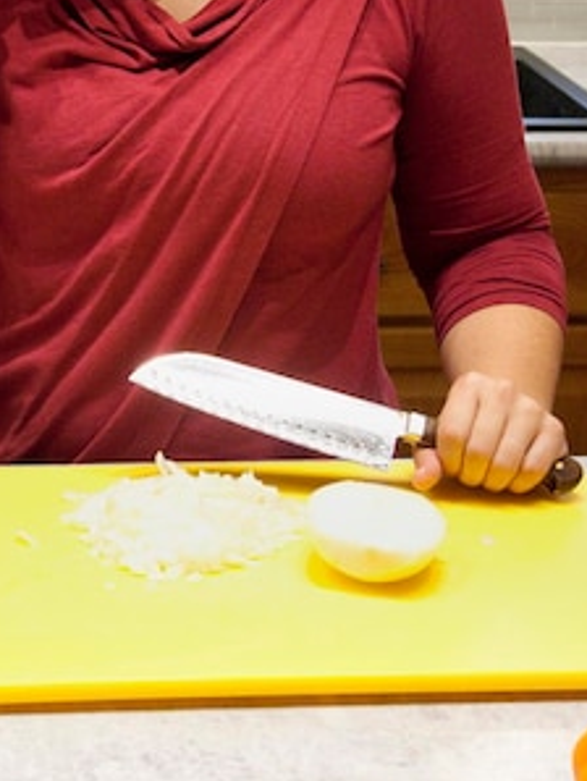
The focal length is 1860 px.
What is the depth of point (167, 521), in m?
1.286
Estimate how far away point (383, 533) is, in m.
1.227
